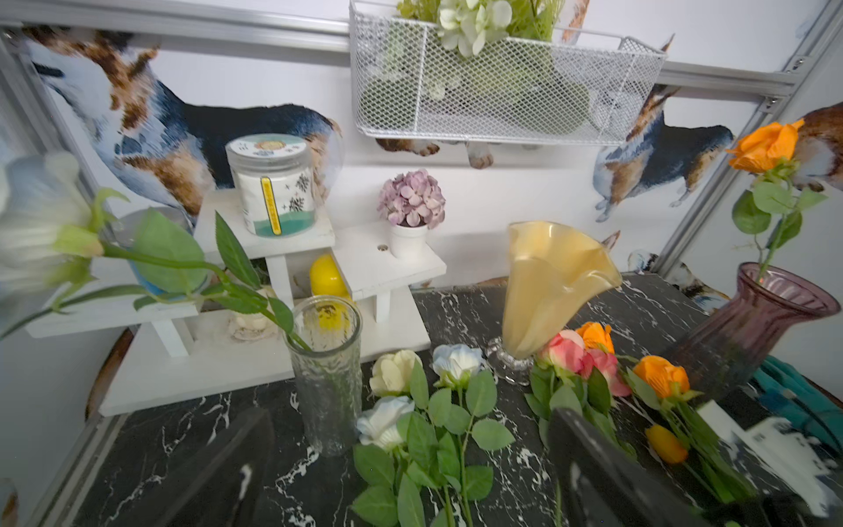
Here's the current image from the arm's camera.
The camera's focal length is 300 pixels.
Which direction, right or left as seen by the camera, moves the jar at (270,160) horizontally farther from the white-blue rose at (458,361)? left
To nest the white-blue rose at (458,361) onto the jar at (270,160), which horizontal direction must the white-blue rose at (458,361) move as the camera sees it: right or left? left
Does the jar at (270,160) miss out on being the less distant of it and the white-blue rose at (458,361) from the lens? no
